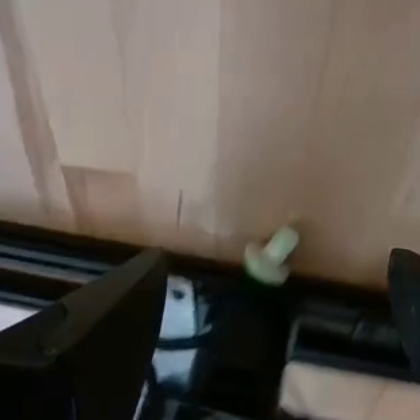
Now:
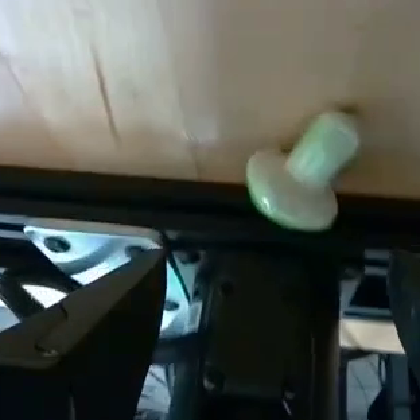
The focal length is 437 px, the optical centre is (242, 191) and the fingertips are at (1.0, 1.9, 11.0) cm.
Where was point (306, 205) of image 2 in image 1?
[271, 271]
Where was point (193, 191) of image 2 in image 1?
[213, 263]
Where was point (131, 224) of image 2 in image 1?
[177, 275]
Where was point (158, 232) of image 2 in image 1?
[190, 281]
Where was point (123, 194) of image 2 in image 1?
[175, 261]
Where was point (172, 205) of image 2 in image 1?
[202, 269]
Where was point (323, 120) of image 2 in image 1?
[284, 229]
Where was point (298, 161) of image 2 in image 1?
[269, 249]
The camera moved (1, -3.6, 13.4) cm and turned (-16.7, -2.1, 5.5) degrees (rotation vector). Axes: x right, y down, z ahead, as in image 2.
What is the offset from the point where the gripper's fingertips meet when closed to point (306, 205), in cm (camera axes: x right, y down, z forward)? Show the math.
Same point in image 1: (271, 271)
Lens distortion: small
Corrected for the turn = (271, 271) rotated by (16.7, 2.1, -5.5) degrees = (288, 139)
Shift in y = 139 - 205 = -66 px
Pixels from centre = 139 - 191 = -52 px
Depth = (focal length * move down - pixels from centre * move ahead) / shift = (437 * (-3.6) - (-52) * 13.4) / (-66) = (-1573.2 - (-696.8)) / (-66) = -876.4 / (-66) = 13.3 cm
Right of the camera = (x - centre x) * depth / focal length = (306 - 242) * 13.3 / 437 = 1.9 cm
Down from the camera = (y - centre y) * depth / focal length = (205 - 191) * 13.3 / 437 = 0.4 cm
Offset = (right, down, depth) - fingertips = (1.9, 0.4, 13.3) - (1.0, 1.9, 11.0) = (0.9, -1.5, 2.3) cm
If I closed now, would that point be between the fingertips? no
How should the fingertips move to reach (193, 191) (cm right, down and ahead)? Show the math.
Same point in image 1: (213, 263)
Lens distortion: small
Corrected for the turn = (213, 263) rotated by (16.7, 2.1, -5.5) degrees = (230, 137)
Shift in y = 137 - 191 = -54 px
Pixels from centre = 137 - 191 = -54 px
Depth = (focal length * move down - pixels from centre * move ahead) / shift = (437 * (-3.6) - (-54) * 13.4) / (-54) = (-1573.2 - (-723.6)) / (-54) = -849.6 / (-54) = 15.7 cm
Right of the camera = (x - centre x) * depth / focal length = (193 - 242) * 15.7 / 437 = -1.8 cm
Down from the camera = (y - centre y) * depth / focal length = (191 - 191) * 15.7 / 437 = 0.0 cm
Offset = (right, down, depth) - fingertips = (-1.8, 0.0, 15.7) - (1.0, 1.9, 11.0) = (-2.8, -1.9, 4.7) cm
If I closed now, would that point be between the fingertips? no
